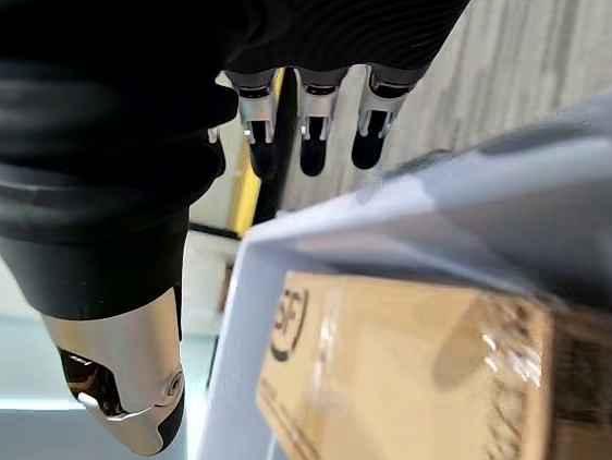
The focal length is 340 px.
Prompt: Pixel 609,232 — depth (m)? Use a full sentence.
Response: The depth of pixel 609,232 is 0.095 metres.

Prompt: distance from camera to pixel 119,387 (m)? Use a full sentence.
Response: Pixel 119,387 lies at roughly 0.077 metres from the camera.

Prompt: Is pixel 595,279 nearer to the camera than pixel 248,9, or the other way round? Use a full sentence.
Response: Between pixel 248,9 and pixel 595,279, the one more in the foreground is pixel 248,9.

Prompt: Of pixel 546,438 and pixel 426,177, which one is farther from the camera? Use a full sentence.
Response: Measured from the camera, the farther of pixel 426,177 and pixel 546,438 is pixel 426,177.

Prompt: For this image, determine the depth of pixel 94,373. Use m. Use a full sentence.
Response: The depth of pixel 94,373 is 0.074 metres.

